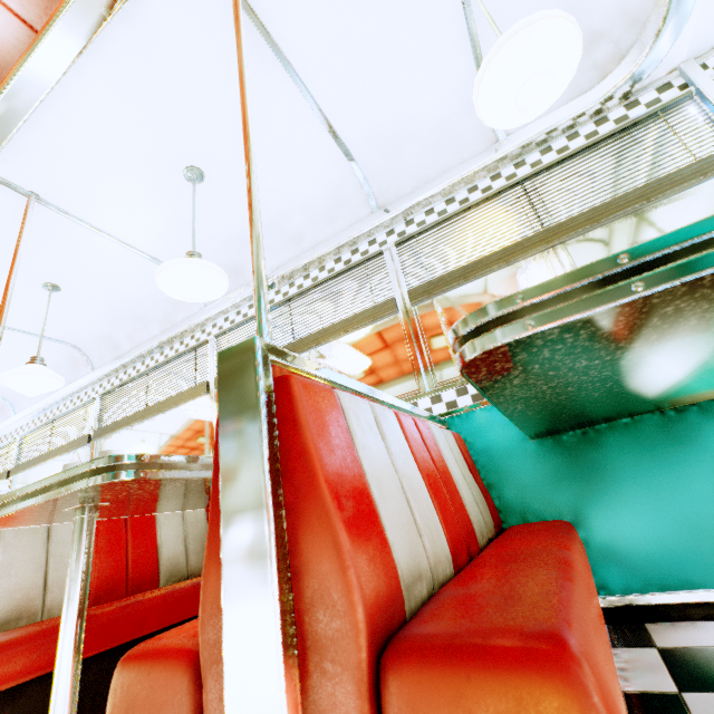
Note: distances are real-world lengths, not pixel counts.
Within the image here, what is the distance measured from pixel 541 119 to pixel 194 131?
2.28m

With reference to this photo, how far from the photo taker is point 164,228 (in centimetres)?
301

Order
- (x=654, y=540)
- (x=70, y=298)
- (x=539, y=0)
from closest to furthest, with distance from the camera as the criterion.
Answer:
1. (x=654, y=540)
2. (x=539, y=0)
3. (x=70, y=298)

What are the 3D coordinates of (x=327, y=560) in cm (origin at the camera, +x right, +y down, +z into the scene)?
(-6, 38, 67)

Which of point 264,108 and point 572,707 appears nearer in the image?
point 572,707

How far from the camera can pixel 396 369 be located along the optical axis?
2545 millimetres

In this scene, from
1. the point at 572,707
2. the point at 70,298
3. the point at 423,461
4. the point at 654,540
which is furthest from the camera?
the point at 70,298

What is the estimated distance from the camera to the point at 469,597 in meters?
0.73

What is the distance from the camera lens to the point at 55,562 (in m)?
1.84

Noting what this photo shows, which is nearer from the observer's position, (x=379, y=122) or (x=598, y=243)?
(x=598, y=243)

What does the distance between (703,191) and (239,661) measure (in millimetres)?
2852

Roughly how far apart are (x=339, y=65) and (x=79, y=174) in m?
1.91

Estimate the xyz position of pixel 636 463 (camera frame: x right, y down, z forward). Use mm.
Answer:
(1360, 518, 1737)

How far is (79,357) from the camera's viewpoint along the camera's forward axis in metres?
4.46

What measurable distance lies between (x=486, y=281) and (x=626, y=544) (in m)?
1.61

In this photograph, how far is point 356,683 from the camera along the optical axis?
1.93 feet

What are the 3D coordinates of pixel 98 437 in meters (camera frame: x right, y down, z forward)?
(-2.94, 0.92, 4.07)

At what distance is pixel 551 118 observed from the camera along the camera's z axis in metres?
2.31

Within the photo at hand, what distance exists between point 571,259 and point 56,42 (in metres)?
2.97

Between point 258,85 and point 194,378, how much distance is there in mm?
2515

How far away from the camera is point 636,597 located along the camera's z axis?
5.24 feet

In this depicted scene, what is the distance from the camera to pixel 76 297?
141 inches

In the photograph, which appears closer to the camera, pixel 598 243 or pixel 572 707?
pixel 572 707
